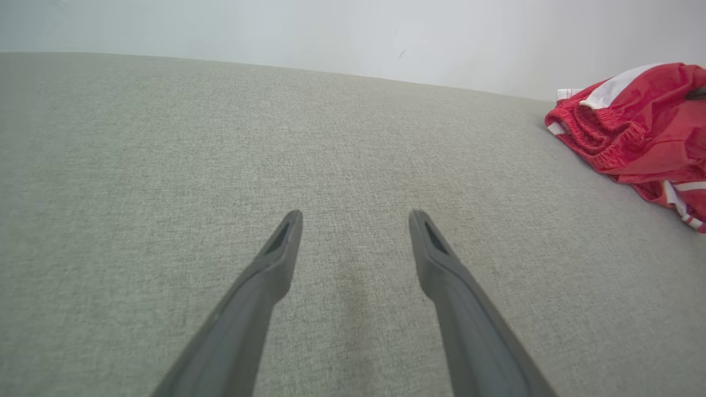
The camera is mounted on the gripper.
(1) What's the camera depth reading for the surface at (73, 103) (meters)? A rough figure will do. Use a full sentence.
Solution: The camera's distance to the surface at (73, 103) comes out to 0.20 m.
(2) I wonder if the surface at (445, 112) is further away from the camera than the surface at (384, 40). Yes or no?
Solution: no
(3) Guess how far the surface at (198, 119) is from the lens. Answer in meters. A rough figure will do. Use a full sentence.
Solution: Judging by eye, the surface at (198, 119) is 0.21 m from the camera.
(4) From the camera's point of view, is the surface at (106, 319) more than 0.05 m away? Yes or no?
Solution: yes
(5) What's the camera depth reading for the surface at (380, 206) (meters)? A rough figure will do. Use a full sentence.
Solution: The surface at (380, 206) sits 0.18 m from the camera.
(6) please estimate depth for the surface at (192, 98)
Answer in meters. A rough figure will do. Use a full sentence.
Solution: The surface at (192, 98) appears at a camera distance of 0.23 m.
